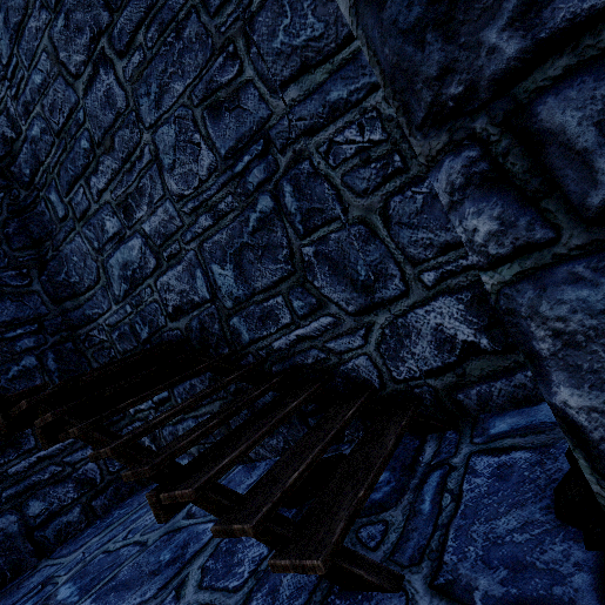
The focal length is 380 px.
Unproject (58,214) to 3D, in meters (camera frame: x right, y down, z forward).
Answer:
(-3.55, -1.28, 5.34)

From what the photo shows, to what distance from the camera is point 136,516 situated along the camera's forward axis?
4437mm

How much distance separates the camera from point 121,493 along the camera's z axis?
17.8 ft

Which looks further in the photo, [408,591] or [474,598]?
[408,591]

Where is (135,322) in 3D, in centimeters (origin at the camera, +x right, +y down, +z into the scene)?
(-221, 26, 493)

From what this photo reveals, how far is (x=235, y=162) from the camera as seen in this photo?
353 cm

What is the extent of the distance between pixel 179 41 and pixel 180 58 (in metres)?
0.14

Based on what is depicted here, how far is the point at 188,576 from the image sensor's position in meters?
2.62

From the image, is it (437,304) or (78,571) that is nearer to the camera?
(437,304)

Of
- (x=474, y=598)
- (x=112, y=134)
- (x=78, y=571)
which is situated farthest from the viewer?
(x=112, y=134)

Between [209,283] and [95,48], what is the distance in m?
3.02

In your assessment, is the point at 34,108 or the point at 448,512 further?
the point at 34,108

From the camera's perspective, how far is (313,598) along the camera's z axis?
1.88 metres

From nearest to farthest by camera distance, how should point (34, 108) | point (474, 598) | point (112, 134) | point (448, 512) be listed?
point (474, 598) < point (448, 512) < point (112, 134) < point (34, 108)

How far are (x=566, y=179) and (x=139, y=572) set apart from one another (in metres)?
3.76

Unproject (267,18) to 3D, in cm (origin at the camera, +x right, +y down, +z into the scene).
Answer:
(-29, -235, 304)

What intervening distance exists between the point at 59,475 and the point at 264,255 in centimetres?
417

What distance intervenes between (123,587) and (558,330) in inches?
136

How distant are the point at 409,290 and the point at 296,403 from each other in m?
1.25

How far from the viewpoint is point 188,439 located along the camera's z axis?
2532 mm

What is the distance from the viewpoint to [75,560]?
3949 mm

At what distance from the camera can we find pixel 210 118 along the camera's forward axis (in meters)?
3.56

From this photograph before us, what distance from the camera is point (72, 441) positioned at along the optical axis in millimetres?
5207
